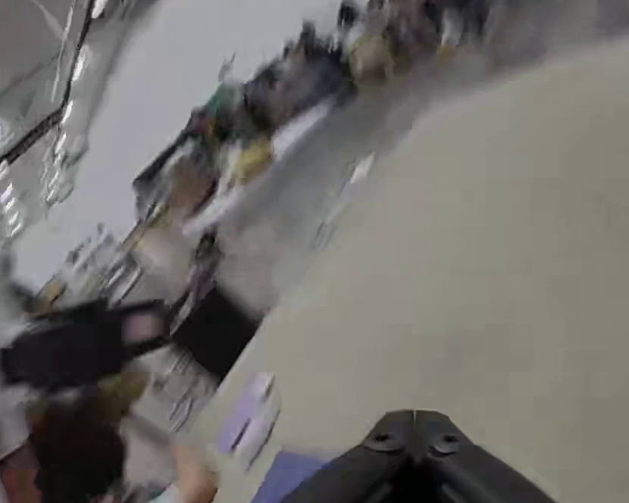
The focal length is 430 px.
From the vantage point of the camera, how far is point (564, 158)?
0.787 metres

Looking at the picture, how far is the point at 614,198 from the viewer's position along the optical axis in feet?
1.974

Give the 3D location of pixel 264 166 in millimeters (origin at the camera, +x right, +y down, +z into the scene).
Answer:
(-166, -272, 1383)

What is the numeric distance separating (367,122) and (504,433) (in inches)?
181.05

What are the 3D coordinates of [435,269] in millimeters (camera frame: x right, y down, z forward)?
(239, 37, 832)

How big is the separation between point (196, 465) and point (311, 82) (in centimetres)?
590.2

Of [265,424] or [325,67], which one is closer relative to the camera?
[265,424]

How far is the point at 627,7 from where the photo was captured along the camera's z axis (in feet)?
8.160

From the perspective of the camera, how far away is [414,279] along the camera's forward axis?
854 millimetres

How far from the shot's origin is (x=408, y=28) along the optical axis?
483.4 centimetres

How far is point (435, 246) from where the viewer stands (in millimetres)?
895

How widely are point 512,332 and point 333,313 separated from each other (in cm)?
47.5

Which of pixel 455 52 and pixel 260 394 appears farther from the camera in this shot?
pixel 455 52

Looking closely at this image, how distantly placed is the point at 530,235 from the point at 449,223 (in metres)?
0.241

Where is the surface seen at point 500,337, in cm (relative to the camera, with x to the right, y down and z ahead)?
(27.1, 13.2, 58.9)

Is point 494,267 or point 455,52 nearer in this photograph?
point 494,267

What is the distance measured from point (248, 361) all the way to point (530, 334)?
743 mm

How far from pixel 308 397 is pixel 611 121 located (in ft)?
2.854

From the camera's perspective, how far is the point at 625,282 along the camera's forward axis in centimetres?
48.2

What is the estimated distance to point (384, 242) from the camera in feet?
3.509

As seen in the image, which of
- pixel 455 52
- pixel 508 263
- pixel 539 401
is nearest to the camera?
pixel 539 401

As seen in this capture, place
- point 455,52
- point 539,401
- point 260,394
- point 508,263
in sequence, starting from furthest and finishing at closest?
point 455,52 → point 260,394 → point 508,263 → point 539,401

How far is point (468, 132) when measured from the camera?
123.1cm
